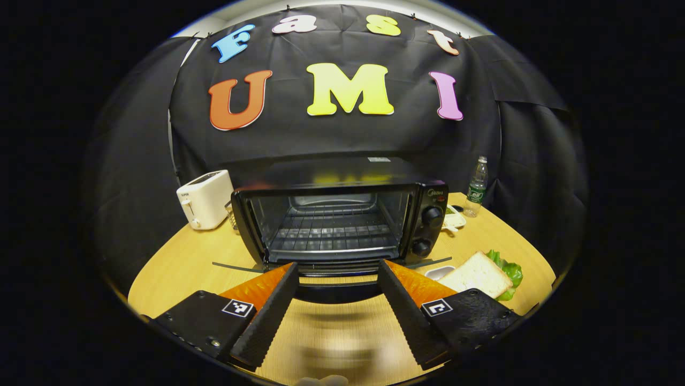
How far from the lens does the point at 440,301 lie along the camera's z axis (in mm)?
64

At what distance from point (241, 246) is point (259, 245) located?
139 mm

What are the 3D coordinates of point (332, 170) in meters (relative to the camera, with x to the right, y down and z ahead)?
(-0.013, -0.051, 0.283)

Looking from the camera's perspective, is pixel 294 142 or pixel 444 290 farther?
pixel 294 142

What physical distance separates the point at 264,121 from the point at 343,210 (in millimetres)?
465

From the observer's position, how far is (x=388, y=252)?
0.28m

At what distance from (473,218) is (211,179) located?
0.80 metres

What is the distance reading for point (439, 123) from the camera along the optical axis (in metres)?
0.56

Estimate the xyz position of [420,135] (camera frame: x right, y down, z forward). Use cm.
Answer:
(31.9, -27.7, 58.0)

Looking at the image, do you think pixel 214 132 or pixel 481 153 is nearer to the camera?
pixel 214 132

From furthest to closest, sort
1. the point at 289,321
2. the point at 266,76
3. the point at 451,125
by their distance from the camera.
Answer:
the point at 451,125, the point at 266,76, the point at 289,321

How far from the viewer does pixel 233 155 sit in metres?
0.55

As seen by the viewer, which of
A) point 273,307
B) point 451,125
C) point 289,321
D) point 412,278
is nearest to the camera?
point 273,307

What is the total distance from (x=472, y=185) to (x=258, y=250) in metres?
0.56

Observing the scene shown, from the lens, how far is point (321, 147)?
57.5cm

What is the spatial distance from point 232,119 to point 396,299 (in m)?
0.74

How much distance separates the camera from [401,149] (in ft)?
1.96

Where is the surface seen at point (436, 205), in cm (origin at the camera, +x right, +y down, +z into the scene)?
(13.6, 1.3, 21.5)

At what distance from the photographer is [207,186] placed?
14.54 inches

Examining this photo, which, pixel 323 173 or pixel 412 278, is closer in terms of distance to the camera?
pixel 412 278

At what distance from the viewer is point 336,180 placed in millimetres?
223

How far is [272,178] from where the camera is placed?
0.26 metres

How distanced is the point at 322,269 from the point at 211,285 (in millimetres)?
234
